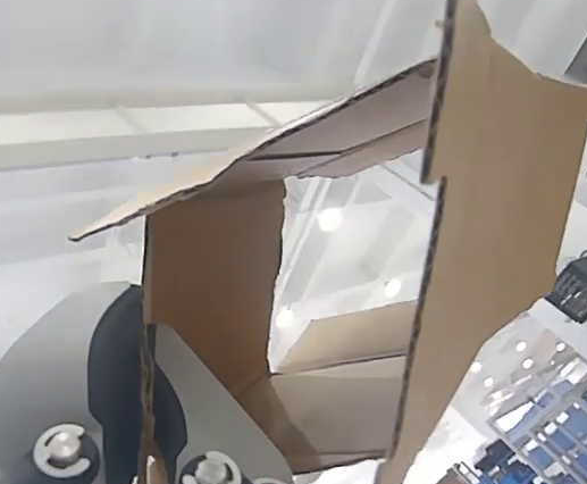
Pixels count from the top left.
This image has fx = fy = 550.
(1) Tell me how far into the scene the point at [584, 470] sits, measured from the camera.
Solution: roughly 603 centimeters
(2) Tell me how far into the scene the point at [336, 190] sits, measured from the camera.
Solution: roughly 878 centimeters
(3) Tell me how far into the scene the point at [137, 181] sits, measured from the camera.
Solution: roughly 650 centimeters
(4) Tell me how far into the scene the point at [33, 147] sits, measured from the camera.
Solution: roughly 498 centimeters
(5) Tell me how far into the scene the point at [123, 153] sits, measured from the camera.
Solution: roughly 563 centimeters
